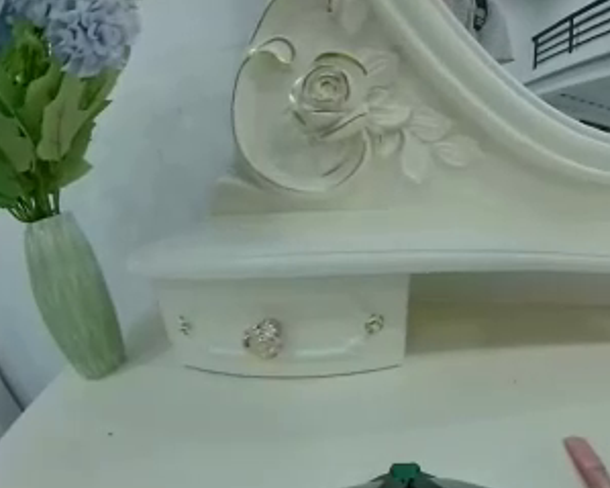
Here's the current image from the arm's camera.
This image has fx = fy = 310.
Q1. Say the depth of the surface at x=519, y=405. Use centimetres. Number only.
A1. 14.1

Q2. Compute the depth of the surface at x=402, y=101 in camera coordinates. Use centimetres. Number only.
A2. 25.6

Q3. The surface at x=200, y=184 — depth (centimetres)? Number only.
A3. 34.4

Q4. When you look at this picture and think about how far things are from the camera, which would you say is nearer, the surface at x=196, y=170 or the surface at x=262, y=456?
A4. surface at x=262, y=456

Q5. Determine the distance from the surface at x=149, y=90 to the surface at x=262, y=456. Use centimetres. Number only.
A5. 36.4

Q6. Would the surface at x=149, y=90 be farther from the viewpoint than the surface at x=606, y=158? True or false?
A6. True.

